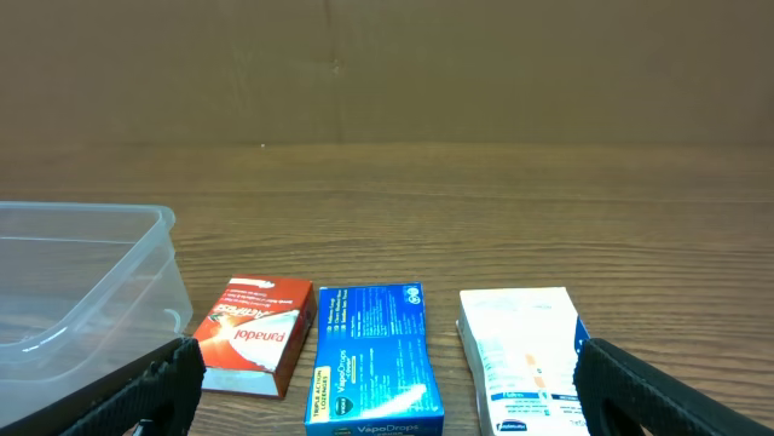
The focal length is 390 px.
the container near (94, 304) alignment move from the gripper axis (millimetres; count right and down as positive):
-167, 68
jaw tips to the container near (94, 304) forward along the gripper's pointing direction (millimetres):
110
